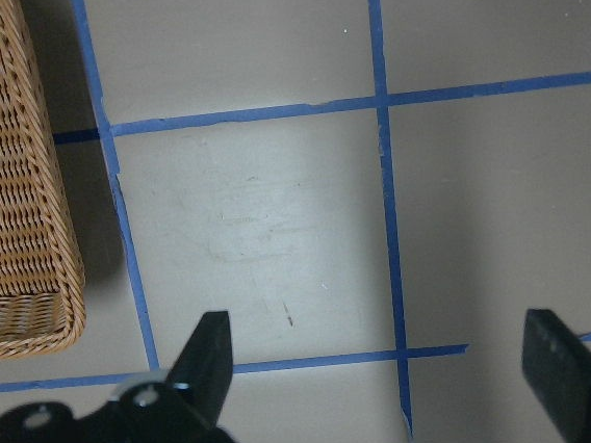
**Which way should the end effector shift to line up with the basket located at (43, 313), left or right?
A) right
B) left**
B)

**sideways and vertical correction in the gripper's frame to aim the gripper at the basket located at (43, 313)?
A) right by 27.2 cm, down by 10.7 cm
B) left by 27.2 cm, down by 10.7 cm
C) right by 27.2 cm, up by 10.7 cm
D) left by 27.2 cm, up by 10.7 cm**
B)

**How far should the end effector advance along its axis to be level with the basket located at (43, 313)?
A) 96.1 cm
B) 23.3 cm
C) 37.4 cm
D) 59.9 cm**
B)

